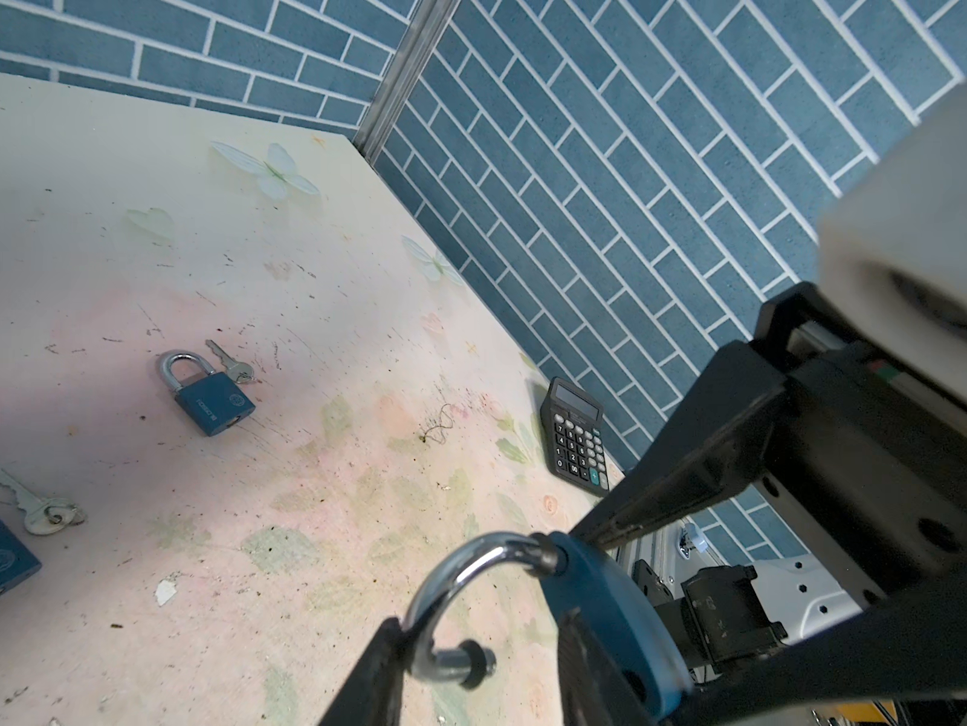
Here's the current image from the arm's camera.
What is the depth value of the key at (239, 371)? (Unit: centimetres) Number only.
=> 32.8
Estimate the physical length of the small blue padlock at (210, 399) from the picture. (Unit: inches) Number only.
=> 2.8
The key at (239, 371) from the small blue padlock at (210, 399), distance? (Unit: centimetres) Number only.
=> 4.4
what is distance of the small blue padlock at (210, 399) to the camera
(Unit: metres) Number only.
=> 0.289
